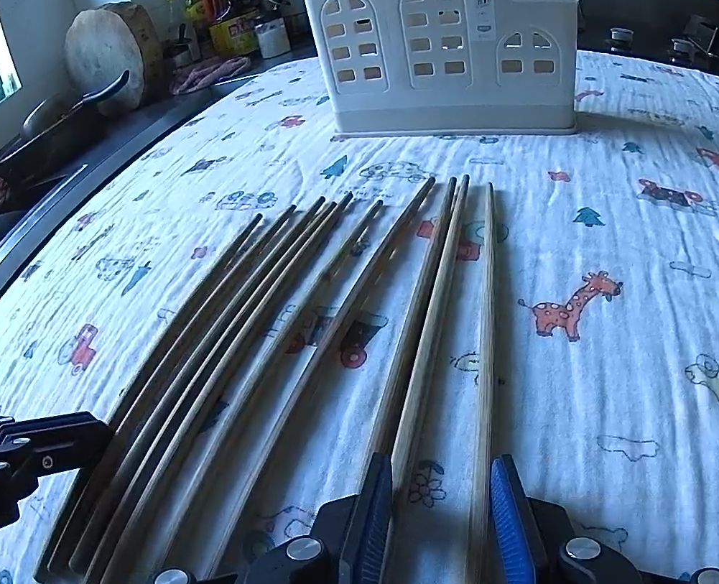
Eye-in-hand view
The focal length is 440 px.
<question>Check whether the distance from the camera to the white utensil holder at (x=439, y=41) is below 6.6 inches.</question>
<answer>No.</answer>
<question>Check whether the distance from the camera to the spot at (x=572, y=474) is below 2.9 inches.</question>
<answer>No.</answer>
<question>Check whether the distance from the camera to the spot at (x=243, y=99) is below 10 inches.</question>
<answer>No.</answer>
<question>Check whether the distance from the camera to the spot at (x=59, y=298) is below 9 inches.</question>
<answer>No.</answer>
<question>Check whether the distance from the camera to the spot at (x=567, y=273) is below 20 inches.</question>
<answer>Yes.</answer>
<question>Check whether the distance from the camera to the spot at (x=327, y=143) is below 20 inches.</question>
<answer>Yes.</answer>
